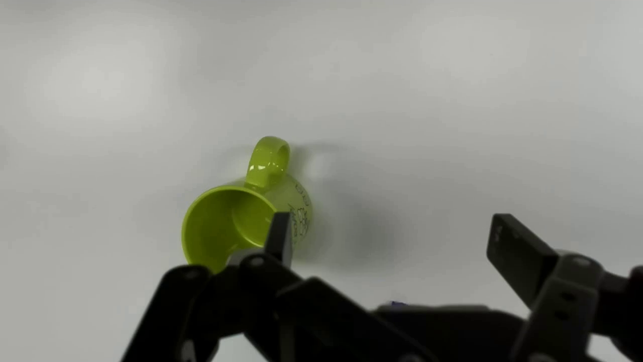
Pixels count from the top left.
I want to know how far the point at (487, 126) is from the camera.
Around 32.6 centimeters.

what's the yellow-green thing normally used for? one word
Drinking

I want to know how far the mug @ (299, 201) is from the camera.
Close to 32.9 centimeters.

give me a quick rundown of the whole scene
A yellow-green mug is lying on its side on a plain, pale surface, with its handle pointing toward the top of the image. Black gripper parts reach in from the bottom, and one finger overlaps the mug. A small bit of something blue-purple shows behind the gripper, but most of it is hidden.

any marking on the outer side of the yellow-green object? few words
small dark printed design

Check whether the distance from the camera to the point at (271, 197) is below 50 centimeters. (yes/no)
Yes

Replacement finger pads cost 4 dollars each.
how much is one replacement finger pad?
One replacement finger pad costs 4 dollars.

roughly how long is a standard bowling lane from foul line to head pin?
It's 60 feet, or about 18.3 metres.

